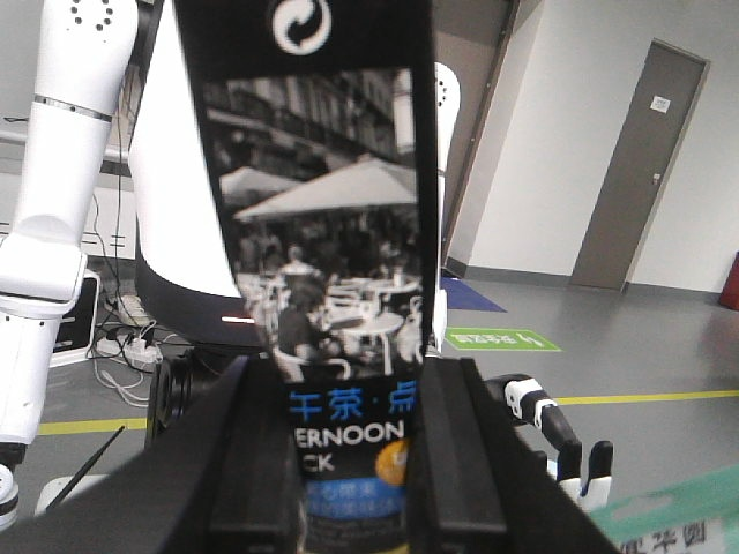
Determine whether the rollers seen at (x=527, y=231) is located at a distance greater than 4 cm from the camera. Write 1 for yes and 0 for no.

I can't tell, because I don't see any rollers.

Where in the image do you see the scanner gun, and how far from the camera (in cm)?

I can't see the scanner gun here.

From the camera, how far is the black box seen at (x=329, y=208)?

7.6 cm

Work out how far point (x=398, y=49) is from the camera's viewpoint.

6.9 cm

